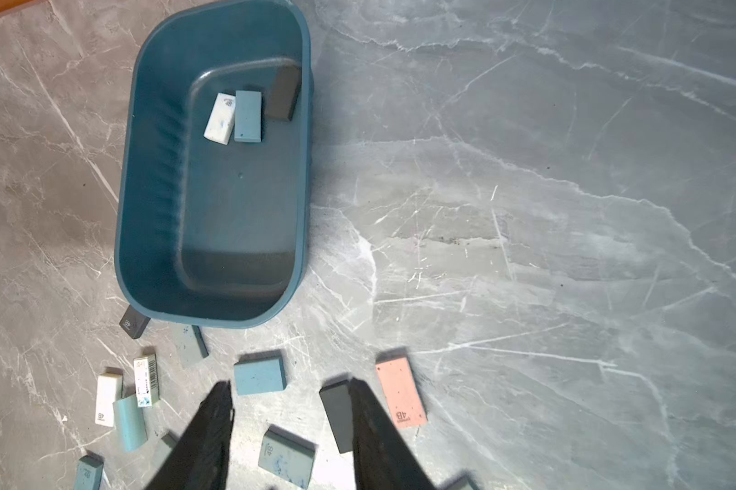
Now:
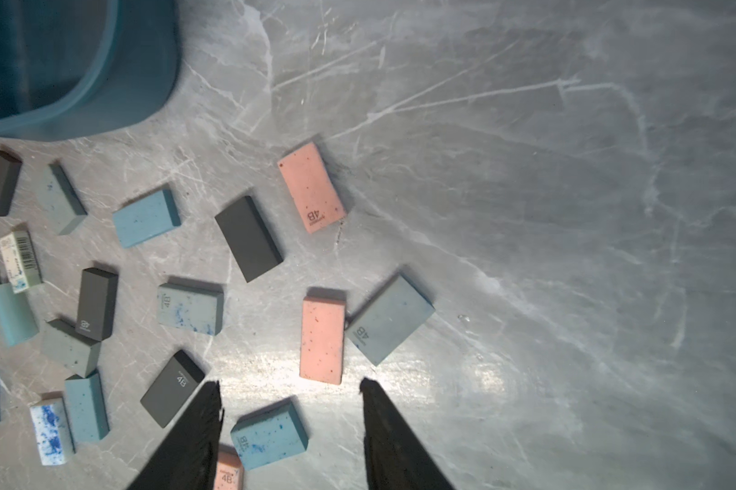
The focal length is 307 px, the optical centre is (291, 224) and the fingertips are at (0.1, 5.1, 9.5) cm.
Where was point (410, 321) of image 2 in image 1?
out of view
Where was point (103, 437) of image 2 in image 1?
out of view
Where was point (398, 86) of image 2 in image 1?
[474, 329]
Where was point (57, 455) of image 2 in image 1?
out of view
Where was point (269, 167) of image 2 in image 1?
[366, 360]
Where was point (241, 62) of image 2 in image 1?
[352, 276]
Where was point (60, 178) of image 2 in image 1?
[194, 326]
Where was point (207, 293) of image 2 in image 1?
[304, 452]
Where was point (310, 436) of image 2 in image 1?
out of view
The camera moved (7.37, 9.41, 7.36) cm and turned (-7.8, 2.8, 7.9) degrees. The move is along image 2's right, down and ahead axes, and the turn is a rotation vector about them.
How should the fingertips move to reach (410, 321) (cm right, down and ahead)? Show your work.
Match in image 1: out of view, so can't triangulate
Estimated depth ≈ 16.6 cm
Right of the camera ≈ 6.5 cm
Down from the camera ≈ 4.9 cm
From the fingertips = (right, down, depth) - fingertips = (6.5, 4.9, 16.6) - (0.1, 5.1, 9.5) = (6.4, -0.2, 7.1) cm
If I closed now, would that point be between the fingertips? no
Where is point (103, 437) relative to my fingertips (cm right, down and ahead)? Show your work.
Match in image 1: out of view, so can't triangulate
Estimated depth ≈ 22.9 cm
Right of the camera ≈ -14.1 cm
Down from the camera ≈ 14.9 cm
From the fingertips = (right, down, depth) - fingertips = (-14.1, 14.9, 22.9) - (0.1, 5.1, 9.5) = (-14.2, 9.8, 13.4) cm
If I closed now, would that point be between the fingertips? no
